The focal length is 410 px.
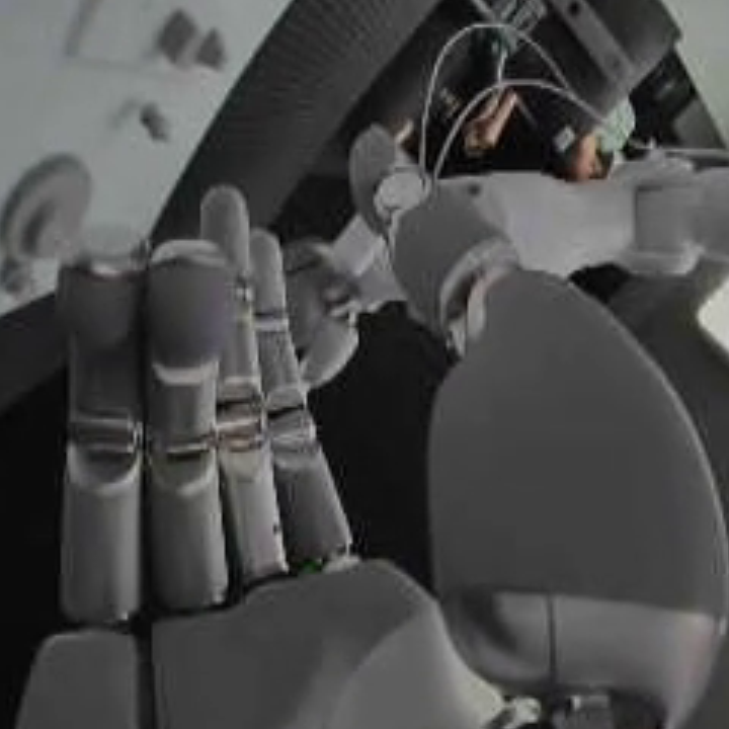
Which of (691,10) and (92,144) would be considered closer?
(92,144)

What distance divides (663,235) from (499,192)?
0.19 metres

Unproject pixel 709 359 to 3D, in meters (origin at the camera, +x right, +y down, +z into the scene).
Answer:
(1.785, 0.012, 1.670)

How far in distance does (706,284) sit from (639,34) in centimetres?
161.4

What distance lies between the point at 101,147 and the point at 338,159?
1.16 meters

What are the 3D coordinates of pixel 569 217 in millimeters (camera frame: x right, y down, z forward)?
(205, -115, 365)

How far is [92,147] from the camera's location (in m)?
0.19

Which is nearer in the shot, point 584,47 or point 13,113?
point 13,113

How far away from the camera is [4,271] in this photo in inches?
7.32

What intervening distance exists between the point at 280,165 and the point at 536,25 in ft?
3.00

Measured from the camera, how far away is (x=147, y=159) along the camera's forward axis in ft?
0.84

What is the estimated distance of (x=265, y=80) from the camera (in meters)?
0.34

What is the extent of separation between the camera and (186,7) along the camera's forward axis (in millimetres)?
176

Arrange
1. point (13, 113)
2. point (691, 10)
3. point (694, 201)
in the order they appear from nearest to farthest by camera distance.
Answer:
point (13, 113), point (694, 201), point (691, 10)

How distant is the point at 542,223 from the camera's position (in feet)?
1.20

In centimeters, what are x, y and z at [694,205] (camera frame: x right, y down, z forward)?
(34.6, -12.7, 33.1)

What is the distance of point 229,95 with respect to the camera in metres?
0.30

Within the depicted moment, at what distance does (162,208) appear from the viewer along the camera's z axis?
34.1 cm

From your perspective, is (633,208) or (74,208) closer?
(74,208)

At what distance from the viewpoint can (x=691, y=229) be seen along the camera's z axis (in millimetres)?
338

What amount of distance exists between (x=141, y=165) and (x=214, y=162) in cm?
12.8

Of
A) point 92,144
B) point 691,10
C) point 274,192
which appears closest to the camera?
point 92,144
